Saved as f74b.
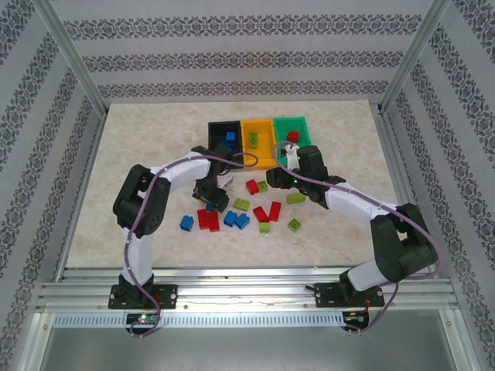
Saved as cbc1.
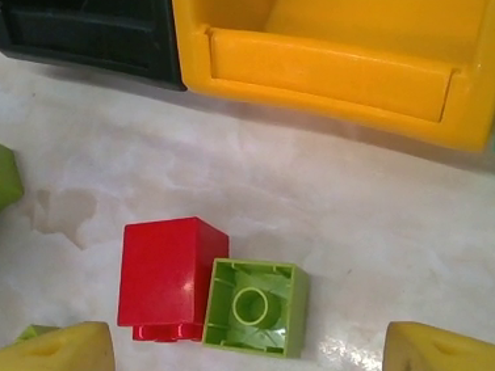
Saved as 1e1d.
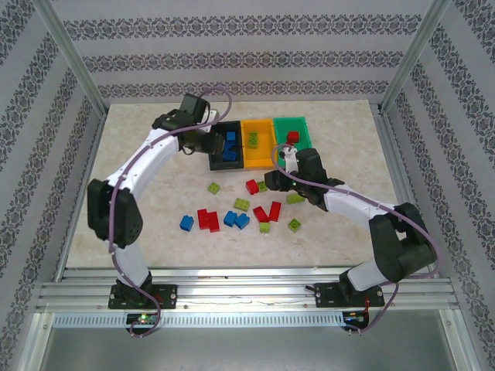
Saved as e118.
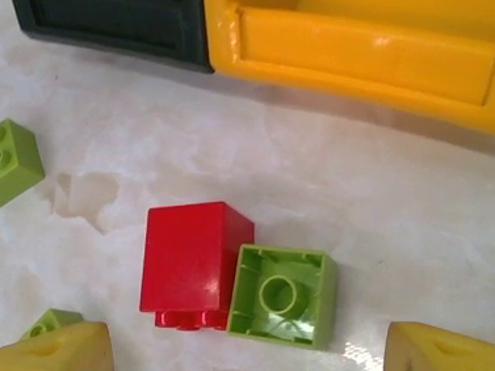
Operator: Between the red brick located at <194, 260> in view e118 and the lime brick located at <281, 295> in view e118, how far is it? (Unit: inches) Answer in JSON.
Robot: {"value_in": 1.3}
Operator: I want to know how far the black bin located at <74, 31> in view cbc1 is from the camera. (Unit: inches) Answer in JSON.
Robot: {"value_in": 9.3}
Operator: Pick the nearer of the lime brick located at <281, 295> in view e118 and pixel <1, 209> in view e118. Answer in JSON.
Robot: {"value": "lime brick located at <281, 295> in view e118"}
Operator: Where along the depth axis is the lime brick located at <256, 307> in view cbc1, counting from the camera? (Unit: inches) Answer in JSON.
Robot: {"value_in": 7.6}
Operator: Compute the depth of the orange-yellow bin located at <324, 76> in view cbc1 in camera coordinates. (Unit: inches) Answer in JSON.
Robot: {"value_in": 7.3}
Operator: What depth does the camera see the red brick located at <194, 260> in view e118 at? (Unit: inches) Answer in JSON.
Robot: {"value_in": 7.2}
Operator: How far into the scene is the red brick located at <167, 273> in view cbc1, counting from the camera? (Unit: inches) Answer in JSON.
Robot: {"value_in": 7.5}
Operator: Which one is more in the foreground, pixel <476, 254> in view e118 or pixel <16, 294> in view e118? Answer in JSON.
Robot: {"value": "pixel <476, 254> in view e118"}
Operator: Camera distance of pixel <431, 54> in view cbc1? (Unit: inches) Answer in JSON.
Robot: {"value_in": 8.3}
